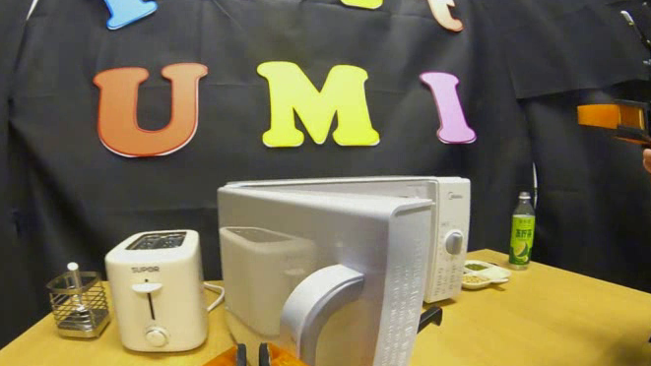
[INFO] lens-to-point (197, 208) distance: 75.8 cm
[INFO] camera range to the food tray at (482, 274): 62.9 cm
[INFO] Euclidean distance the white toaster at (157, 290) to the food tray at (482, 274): 65.2 cm
